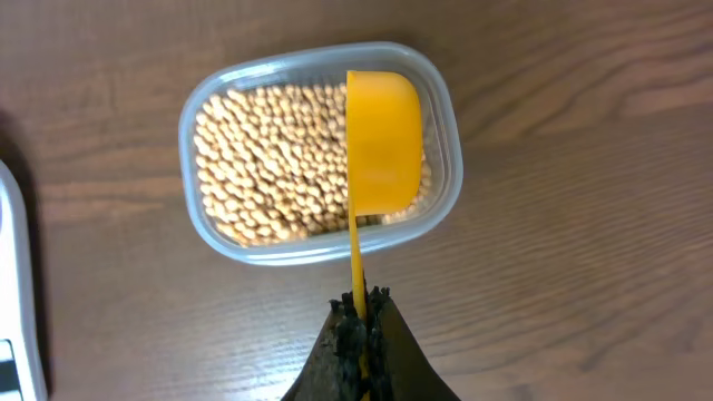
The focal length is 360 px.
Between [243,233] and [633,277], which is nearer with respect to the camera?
[243,233]

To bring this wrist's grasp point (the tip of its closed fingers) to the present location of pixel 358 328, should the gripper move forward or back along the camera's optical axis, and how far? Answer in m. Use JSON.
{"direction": "back", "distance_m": 0.020}

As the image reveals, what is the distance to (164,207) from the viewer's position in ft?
0.92

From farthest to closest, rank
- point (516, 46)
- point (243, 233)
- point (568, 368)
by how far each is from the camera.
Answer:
point (516, 46), point (568, 368), point (243, 233)

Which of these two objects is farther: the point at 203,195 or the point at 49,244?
the point at 49,244

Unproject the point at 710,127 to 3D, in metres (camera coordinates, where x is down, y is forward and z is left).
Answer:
(-0.056, 0.282, -0.281)

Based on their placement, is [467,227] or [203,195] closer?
[203,195]

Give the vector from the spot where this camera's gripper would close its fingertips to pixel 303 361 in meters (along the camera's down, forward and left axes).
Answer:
(0.086, 0.174, 0.037)

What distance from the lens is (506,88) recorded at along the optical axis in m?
0.29

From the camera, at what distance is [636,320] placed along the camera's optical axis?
0.27 m

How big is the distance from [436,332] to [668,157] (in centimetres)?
22.8

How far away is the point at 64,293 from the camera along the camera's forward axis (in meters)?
0.27

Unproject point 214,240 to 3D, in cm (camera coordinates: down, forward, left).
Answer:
(2.3, 20.3, 7.8)

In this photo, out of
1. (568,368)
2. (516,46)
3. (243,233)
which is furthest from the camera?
(516,46)

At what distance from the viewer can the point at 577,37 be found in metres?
0.29

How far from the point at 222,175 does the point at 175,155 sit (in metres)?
0.10

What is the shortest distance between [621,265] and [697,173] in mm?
96

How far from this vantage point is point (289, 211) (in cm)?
21.8

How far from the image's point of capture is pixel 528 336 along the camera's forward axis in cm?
26.8

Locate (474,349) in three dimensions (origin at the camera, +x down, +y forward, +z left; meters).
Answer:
(0.112, 0.268, -0.090)

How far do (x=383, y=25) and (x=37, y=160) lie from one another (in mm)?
296

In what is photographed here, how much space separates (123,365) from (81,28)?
27.1 centimetres

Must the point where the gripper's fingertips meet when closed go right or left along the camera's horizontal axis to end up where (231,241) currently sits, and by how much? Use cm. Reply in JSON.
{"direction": "left", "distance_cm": 7.0}

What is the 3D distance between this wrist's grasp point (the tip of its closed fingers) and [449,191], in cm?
13.0

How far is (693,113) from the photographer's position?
0.28m

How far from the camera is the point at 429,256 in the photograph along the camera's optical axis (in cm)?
27.5

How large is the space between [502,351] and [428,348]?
5.6 centimetres
